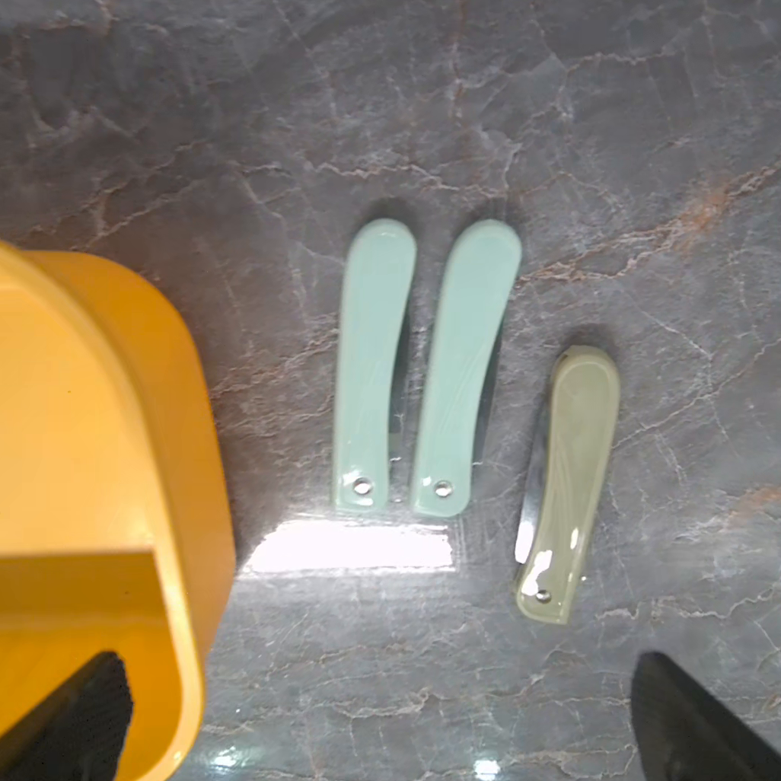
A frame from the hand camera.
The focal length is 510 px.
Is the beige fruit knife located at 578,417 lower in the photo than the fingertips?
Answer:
no
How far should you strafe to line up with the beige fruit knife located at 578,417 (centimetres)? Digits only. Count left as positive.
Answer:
-6.7
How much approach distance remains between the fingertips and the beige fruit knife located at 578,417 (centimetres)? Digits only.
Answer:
8.9
